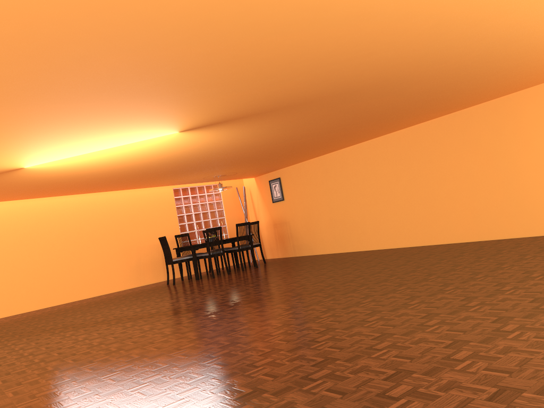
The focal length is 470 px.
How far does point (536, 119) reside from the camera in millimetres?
5413

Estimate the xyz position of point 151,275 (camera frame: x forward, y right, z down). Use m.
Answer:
(8.65, -2.21, 1.32)

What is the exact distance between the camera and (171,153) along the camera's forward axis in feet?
18.4

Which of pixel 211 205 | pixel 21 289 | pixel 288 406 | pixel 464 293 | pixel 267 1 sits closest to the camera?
pixel 288 406

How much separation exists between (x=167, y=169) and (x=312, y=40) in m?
4.27

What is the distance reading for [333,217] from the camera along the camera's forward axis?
815 cm

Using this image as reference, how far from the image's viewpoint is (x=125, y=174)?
6.51m

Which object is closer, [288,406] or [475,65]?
[288,406]

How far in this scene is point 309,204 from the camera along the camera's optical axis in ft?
28.2

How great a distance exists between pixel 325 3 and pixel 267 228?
7.48 metres

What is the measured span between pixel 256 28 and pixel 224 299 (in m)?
3.04

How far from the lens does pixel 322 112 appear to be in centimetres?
484

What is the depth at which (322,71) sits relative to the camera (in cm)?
347

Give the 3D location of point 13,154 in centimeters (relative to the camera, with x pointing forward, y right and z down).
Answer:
(431, -237, -45)

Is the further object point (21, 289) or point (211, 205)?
point (211, 205)

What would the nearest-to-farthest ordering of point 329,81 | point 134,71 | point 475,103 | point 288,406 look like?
point 288,406 < point 134,71 < point 329,81 < point 475,103

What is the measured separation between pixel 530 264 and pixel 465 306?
139 cm

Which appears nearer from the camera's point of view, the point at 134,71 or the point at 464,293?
the point at 134,71

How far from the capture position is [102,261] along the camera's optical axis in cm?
816

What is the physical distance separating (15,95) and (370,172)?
5507 millimetres

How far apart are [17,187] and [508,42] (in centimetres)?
570

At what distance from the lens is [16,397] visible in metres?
2.52

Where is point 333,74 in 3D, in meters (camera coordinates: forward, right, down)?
(3.57, 0.46, -0.98)
